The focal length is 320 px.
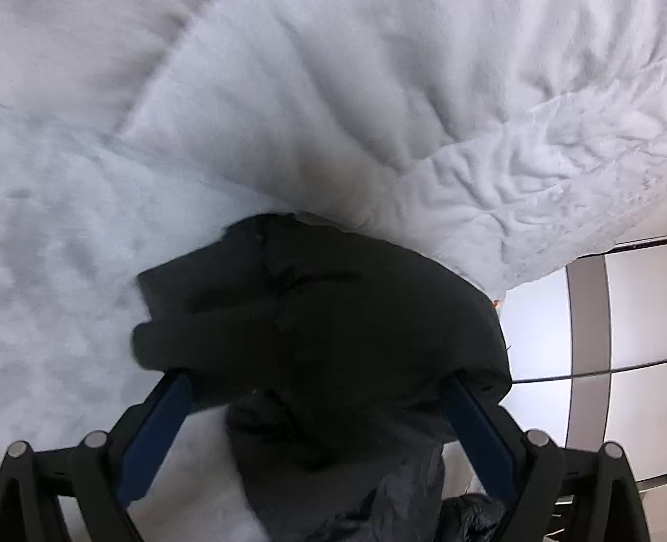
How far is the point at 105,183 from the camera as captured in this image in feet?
0.32

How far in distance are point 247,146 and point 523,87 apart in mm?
128

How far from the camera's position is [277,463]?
0.15 m

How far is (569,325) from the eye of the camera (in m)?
1.60

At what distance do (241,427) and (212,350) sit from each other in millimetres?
84

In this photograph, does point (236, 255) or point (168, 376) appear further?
point (236, 255)

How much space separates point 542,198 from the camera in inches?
10.47

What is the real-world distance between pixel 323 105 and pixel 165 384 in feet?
0.38

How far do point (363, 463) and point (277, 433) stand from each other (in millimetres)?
52

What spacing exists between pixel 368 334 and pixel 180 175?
3.93 inches

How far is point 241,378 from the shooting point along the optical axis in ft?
0.36

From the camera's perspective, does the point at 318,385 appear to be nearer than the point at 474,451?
No

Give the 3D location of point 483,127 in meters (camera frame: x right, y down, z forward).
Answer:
(0.081, -0.077, 0.143)

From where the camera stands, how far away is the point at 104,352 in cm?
11.1

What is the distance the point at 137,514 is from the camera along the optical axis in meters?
0.11

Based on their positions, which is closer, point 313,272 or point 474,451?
point 474,451

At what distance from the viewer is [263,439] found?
0.514 ft

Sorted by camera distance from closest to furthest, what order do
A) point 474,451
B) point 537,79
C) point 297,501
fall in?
point 474,451 → point 537,79 → point 297,501

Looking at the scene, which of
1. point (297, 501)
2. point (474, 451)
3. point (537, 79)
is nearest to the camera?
point (474, 451)

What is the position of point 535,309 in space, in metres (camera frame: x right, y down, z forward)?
(1.320, 0.226, 1.744)

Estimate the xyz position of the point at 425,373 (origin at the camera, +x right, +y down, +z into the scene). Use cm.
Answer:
(3.1, 3.3, 9.8)

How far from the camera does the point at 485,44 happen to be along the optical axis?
0.286 ft

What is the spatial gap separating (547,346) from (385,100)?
2148 millimetres
